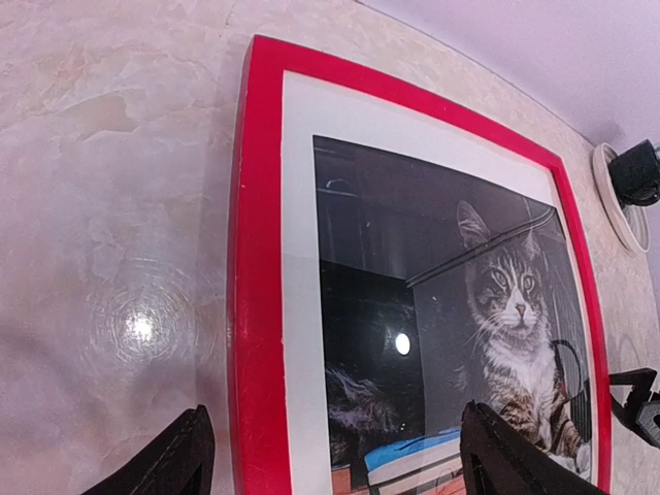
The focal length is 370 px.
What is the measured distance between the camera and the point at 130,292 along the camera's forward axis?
140 millimetres

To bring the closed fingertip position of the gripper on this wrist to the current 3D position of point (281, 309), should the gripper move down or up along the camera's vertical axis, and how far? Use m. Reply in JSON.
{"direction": "up", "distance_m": 0.025}

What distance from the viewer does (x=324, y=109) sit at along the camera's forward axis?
8.08 inches

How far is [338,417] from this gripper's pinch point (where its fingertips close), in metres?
0.061

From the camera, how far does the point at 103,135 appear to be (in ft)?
0.500

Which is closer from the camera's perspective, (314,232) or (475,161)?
(314,232)

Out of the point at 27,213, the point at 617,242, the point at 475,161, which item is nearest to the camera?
the point at 27,213

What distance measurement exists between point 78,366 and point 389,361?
142 millimetres

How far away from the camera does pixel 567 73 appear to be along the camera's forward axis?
15.17 inches

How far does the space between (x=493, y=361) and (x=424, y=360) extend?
5.7 centimetres

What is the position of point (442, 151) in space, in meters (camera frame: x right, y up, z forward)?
(0.080, 0.070, 0.246)

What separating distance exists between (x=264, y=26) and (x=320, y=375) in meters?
0.230

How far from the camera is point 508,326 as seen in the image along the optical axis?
218mm

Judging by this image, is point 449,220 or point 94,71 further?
point 449,220

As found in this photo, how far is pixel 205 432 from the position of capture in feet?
0.306

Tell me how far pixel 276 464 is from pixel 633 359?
47.6 centimetres

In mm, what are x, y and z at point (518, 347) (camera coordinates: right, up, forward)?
(126, -66, 217)

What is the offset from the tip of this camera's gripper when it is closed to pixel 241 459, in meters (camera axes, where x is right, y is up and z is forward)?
(-0.036, -0.032, 0.030)

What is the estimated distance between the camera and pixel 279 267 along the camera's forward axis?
0.158 meters

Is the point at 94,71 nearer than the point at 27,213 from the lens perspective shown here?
No

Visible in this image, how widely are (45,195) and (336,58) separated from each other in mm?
195

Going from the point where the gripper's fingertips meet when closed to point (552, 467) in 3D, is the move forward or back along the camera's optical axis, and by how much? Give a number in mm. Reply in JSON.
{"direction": "back", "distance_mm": 38}

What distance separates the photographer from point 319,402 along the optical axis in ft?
0.489

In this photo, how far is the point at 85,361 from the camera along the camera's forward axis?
4.77 inches

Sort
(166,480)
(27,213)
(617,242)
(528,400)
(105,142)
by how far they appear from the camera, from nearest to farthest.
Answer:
(166,480)
(27,213)
(105,142)
(528,400)
(617,242)

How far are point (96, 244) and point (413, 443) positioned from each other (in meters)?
0.177

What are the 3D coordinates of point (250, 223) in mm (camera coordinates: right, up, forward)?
(-36, 11, 158)
